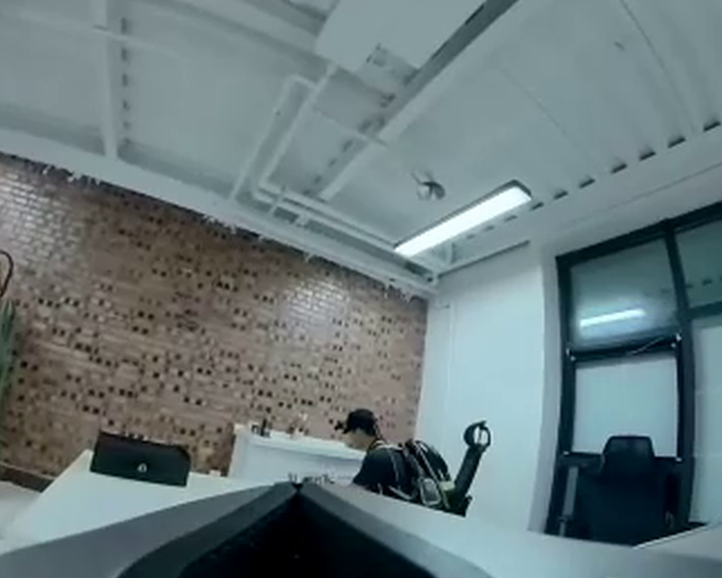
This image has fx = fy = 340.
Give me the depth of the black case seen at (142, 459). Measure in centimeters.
I'd say 62 cm.
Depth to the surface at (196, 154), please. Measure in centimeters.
That's 261 cm.
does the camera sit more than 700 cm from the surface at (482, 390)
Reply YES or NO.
NO
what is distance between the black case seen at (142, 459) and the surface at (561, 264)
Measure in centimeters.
The distance is about 335 cm.
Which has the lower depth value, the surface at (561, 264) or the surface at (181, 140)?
It's the surface at (181, 140).
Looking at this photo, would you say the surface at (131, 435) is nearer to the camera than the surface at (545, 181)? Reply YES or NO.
YES
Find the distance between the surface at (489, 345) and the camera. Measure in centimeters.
Its depth is about 301 cm.
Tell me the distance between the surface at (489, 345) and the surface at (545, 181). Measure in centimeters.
It comes to 143 cm.
